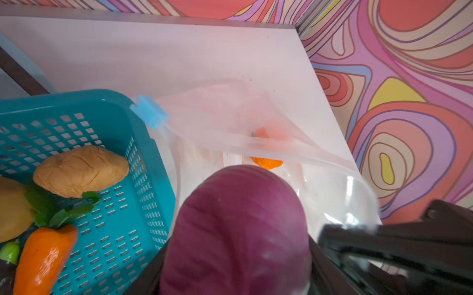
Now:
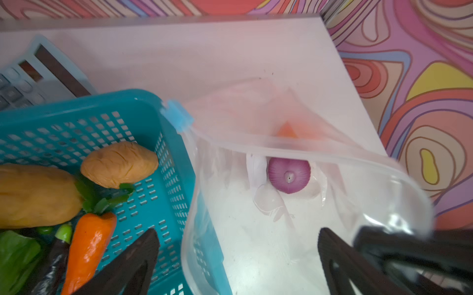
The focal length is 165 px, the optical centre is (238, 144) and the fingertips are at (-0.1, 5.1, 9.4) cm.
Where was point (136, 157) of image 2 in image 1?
[103, 163]
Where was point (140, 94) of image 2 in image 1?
[109, 95]
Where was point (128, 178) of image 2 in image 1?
[93, 185]
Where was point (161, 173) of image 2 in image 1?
[132, 180]
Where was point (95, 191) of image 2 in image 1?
[51, 202]
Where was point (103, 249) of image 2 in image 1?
[60, 267]
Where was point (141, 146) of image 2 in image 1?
[109, 151]
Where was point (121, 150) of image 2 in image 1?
[85, 155]
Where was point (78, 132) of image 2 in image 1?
[31, 135]
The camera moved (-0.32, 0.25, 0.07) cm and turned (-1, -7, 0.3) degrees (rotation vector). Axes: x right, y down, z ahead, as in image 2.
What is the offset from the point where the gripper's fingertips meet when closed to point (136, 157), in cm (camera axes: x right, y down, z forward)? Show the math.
Same point in image 1: (103, 163)
Lens distortion: small
Corrected for the turn = (103, 163) rotated by (1, 7, -0.3) degrees = (134, 159)
Shift in x = 134 - 136 = -2 px, too small to triangulate
Depth: about 21.0 cm
Right of the camera: about -12.9 cm
Down from the camera: about 1.5 cm
Offset = (right, down, depth) - fingertips = (-12.9, 1.5, 21.0) - (-0.1, 5.1, 9.4) = (-12.8, -3.6, 11.6) cm
Between the fingers? no
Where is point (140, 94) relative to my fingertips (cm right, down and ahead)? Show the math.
Same point in image 1: (109, 95)
Lens distortion: small
Corrected for the turn = (109, 95) rotated by (1, 7, -0.3) degrees = (138, 97)
Shift in y = 97 - 94 = 3 px, too small to triangulate
Depth: about 18.7 cm
Right of the camera: about -11.0 cm
Down from the camera: about -5.4 cm
Offset = (right, down, depth) - fingertips = (-11.0, -5.4, 18.7) - (-0.1, 5.1, 9.4) = (-10.9, -10.5, 9.3) cm
Between the fingers? no
